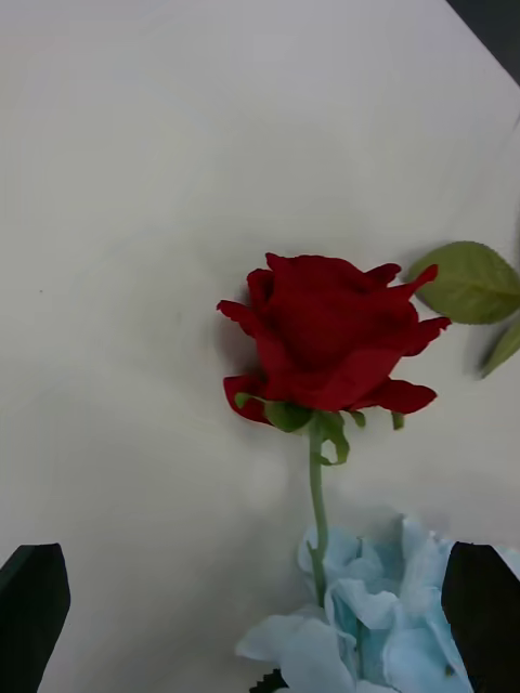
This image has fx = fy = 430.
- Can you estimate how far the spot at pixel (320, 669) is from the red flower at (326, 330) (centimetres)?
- 14.8 cm.
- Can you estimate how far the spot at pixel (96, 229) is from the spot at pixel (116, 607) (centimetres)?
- 18.0 cm.
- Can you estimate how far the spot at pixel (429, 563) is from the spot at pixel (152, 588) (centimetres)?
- 13.5 cm.
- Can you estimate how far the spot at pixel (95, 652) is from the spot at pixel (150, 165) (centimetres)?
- 23.2 cm.
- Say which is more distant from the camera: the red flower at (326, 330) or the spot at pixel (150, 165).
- The spot at pixel (150, 165).
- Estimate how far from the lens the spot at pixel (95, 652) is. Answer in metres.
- 0.206 m.
